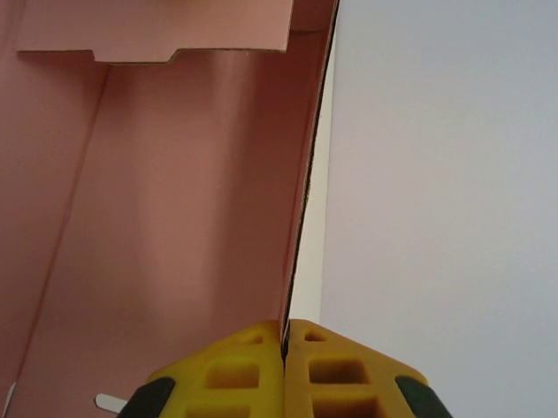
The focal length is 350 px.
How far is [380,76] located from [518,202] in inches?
9.57

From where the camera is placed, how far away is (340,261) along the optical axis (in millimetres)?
523

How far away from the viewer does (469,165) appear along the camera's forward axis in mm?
442

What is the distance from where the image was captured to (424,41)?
0.45 metres

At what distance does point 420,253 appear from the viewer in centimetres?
47.5

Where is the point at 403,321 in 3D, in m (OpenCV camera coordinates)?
(0.179, 0.161, 0.492)

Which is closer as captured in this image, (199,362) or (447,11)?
(199,362)

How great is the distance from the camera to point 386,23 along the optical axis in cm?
47.2

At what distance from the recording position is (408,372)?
65 millimetres

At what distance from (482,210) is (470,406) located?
0.27 m

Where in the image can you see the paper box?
(173, 218)

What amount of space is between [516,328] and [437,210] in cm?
17.8

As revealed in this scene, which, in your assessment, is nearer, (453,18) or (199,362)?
(199,362)

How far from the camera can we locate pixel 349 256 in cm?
51.7

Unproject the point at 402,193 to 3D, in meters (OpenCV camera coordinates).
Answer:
(0.172, -0.022, 0.479)

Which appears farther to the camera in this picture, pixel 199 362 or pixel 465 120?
pixel 465 120

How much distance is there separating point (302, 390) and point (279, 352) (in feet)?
0.04

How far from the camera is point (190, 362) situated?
0.231 ft
